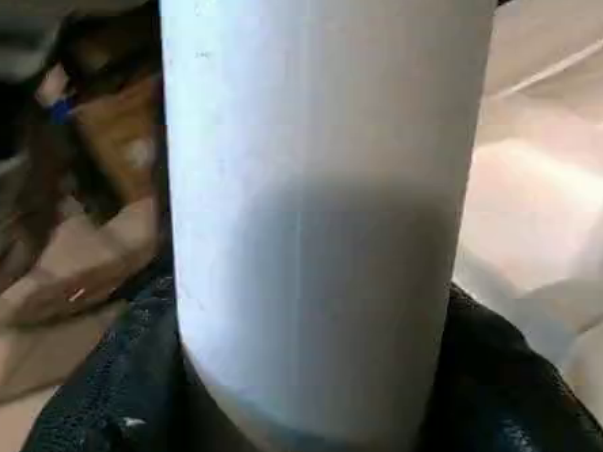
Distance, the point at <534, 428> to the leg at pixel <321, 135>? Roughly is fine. They're about 44 millimetres apart.
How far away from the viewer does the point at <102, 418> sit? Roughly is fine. About 62 millimetres.
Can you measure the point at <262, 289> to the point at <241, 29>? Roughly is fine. About 30 millimetres, straight-line.
